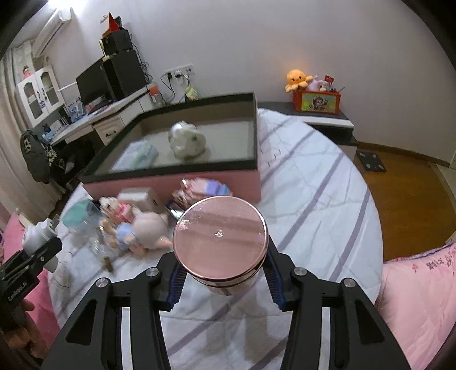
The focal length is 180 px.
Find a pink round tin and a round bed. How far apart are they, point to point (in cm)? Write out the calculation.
Pink round tin: at (221, 239), depth ≈ 7.9 cm
Round bed: at (327, 182), depth ≈ 19.3 cm
Gap in the image plane ≈ 13.5 cm
Depth gap = 19.3 − 7.9 = 11.4 cm
Total distance = √(gap in the image plane² + depth gap²) = √(13.5² + 11.4²) = 17.7 cm
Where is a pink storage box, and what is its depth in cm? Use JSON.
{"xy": [164, 184], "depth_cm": 19.4}
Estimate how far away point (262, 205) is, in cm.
19.1
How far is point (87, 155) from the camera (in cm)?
140.4
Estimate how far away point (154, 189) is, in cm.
20.3
